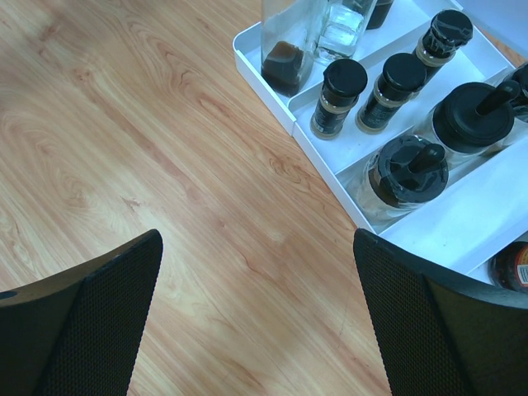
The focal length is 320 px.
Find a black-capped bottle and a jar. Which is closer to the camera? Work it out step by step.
Black-capped bottle: pixel (402, 77), depth ~ 30.0 cm
Jar: pixel (406, 175), depth ~ 26.9 cm
Comparison: 26.9 < 30.0
Closer to the camera: jar
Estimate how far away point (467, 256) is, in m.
0.36
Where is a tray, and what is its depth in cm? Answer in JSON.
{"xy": [479, 214], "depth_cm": 37.1}
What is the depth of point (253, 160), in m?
0.40
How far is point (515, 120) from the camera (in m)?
0.31
